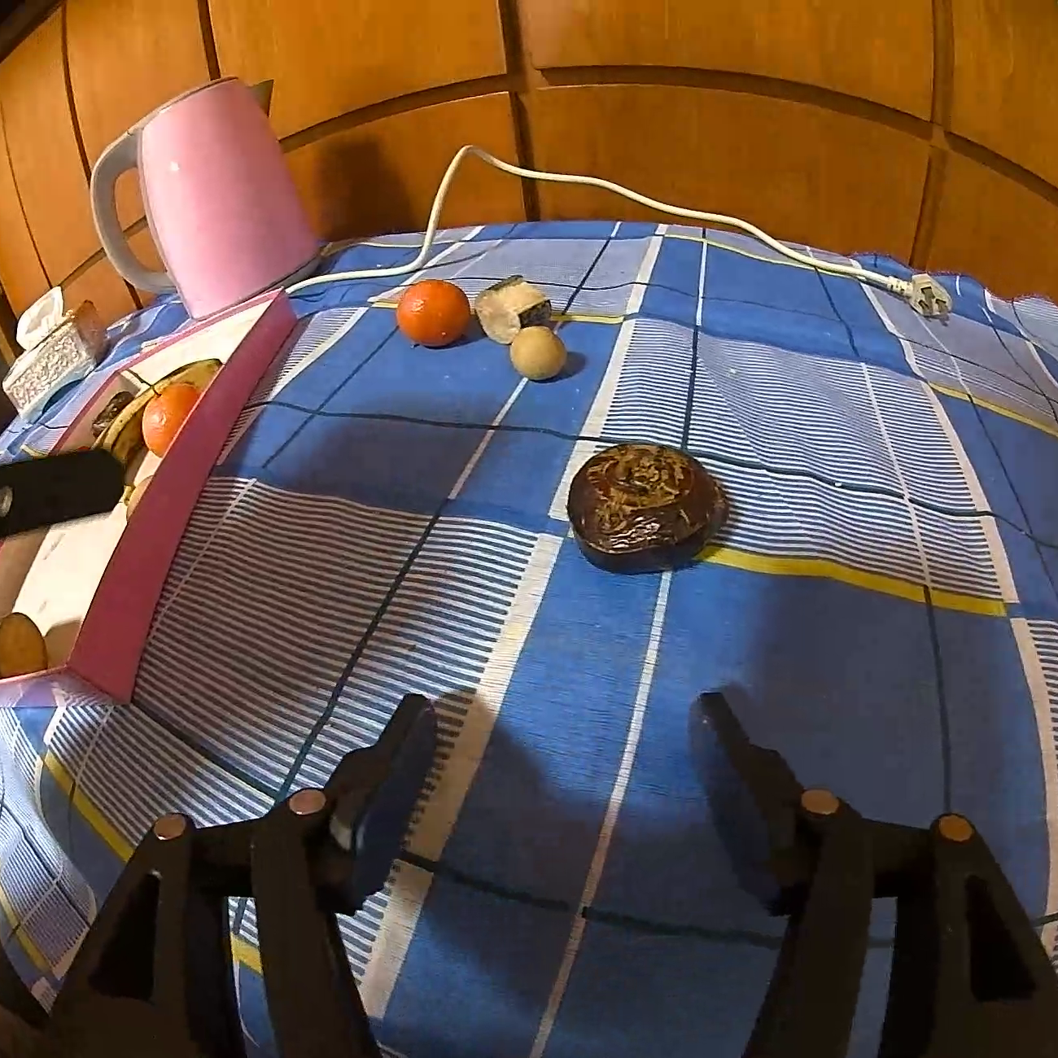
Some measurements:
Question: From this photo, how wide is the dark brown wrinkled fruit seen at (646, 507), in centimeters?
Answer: The dark brown wrinkled fruit seen at (646, 507): about 4.8 centimeters.

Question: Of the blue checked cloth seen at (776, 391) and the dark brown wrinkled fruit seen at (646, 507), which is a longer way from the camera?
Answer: the blue checked cloth

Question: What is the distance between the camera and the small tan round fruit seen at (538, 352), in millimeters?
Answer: Approximately 205 millimeters.

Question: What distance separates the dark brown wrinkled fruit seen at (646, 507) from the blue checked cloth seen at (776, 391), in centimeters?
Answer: Around 12.0 centimeters.

